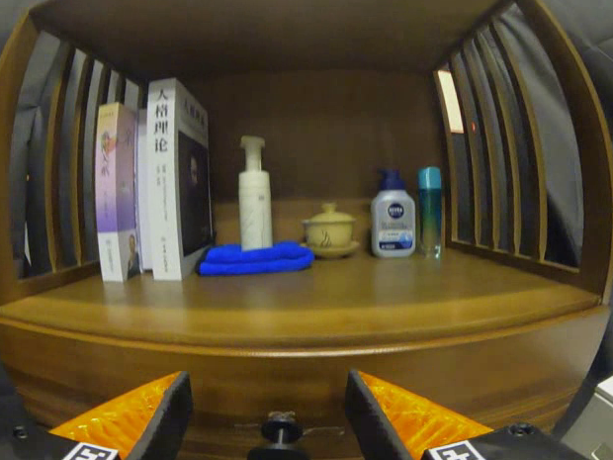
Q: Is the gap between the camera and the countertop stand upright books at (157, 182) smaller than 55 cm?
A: Yes
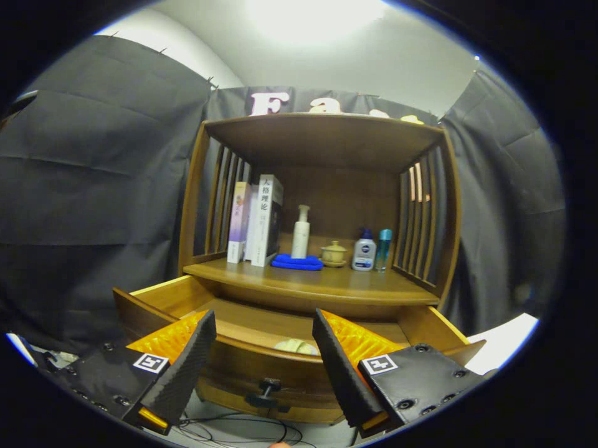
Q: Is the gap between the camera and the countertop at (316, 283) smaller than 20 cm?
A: No
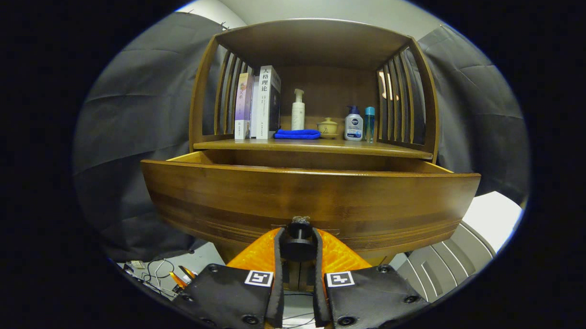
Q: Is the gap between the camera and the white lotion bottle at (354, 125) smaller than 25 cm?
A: No
